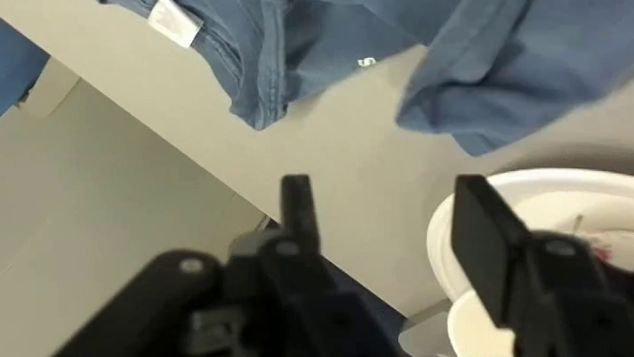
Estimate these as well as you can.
Q: How far from the camera would you say the surface at x=516, y=132 is? [centimeters] Reply in plain English.
A: The distance from the camera to the surface at x=516, y=132 comes out to 36.6 cm.
Q: Say how far the shirt @ x=488, y=105 is from the surface at x=214, y=12. [centimeters] Reply in plain English.
A: The shirt @ x=488, y=105 and the surface at x=214, y=12 are 17.5 cm apart.
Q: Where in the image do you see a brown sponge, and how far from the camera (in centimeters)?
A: I can't see the brown sponge here.
